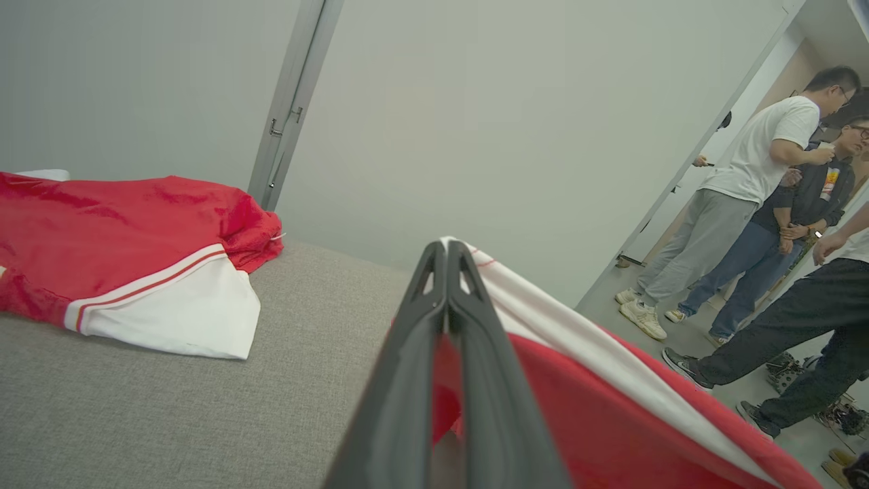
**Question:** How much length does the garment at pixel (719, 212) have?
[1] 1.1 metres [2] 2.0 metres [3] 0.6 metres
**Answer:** 3

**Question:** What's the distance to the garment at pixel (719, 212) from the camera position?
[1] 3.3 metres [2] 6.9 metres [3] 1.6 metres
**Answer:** 3

